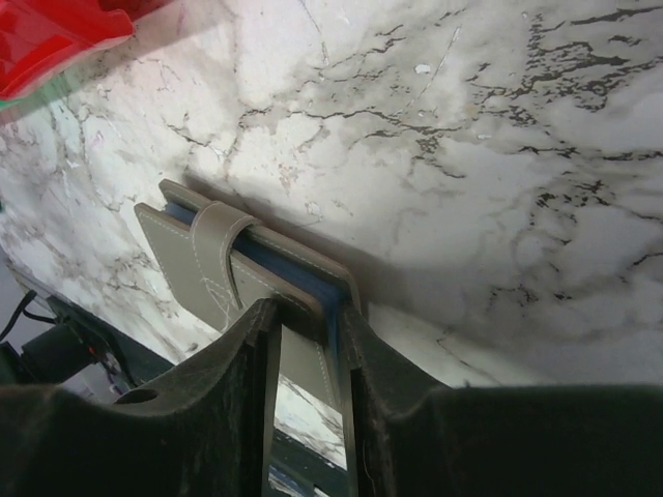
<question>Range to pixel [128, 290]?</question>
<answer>That's 345 millimetres.</answer>
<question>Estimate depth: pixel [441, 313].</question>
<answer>Roughly 139 millimetres from the viewpoint.</answer>
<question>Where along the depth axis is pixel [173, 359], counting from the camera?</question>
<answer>Maybe 365 millimetres.</answer>
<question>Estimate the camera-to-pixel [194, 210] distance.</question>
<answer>Its depth is about 184 millimetres.</answer>
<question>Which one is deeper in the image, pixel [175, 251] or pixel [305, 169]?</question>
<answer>pixel [175, 251]</answer>
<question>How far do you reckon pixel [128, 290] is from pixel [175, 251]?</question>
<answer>The distance is about 181 millimetres.</answer>
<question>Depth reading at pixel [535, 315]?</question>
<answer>It's about 117 millimetres away.</answer>
